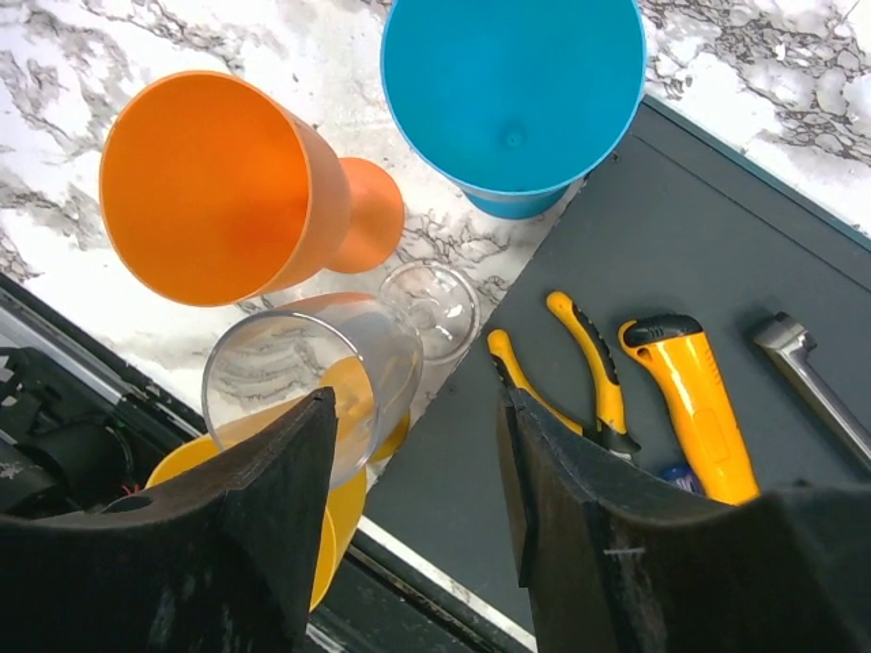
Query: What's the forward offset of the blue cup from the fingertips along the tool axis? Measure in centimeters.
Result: 16.6
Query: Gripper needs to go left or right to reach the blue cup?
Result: right
